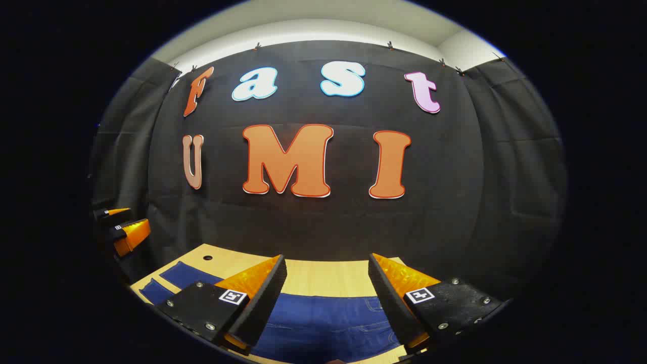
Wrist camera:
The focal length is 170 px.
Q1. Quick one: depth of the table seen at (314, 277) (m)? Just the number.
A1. 0.556

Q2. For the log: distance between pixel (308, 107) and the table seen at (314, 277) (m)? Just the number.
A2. 0.757

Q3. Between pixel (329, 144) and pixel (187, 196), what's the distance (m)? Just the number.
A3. 0.765

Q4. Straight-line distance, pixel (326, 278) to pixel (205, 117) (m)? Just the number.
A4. 0.980

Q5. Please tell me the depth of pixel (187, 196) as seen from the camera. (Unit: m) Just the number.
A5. 0.616

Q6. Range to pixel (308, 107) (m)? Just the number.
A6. 0.554

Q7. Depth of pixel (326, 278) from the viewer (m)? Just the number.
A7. 0.553

